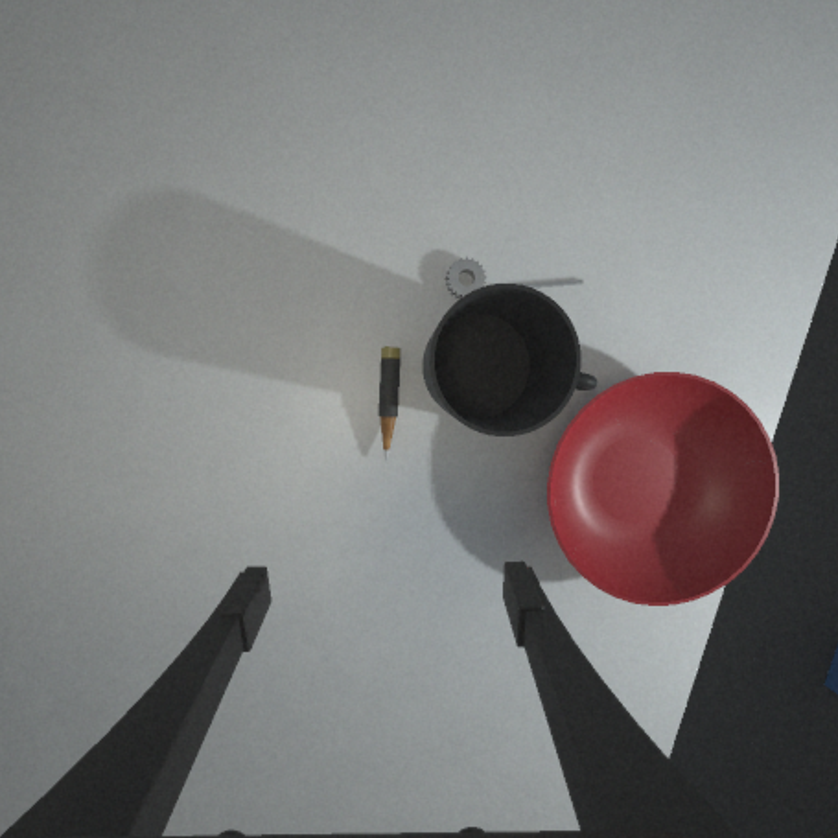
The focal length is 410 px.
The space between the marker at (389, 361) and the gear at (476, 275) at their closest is 6.4 centimetres.
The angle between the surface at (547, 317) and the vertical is 1 deg.
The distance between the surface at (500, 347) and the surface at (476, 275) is 6.4 centimetres.
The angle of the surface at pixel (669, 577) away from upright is 42 deg.
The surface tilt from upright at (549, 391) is 1 deg.
